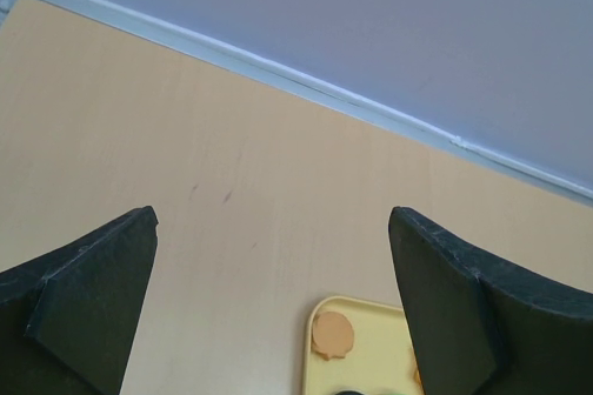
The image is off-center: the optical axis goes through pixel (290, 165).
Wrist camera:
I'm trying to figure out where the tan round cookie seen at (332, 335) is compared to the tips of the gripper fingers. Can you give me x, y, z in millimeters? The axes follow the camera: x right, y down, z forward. 44, 140, 271
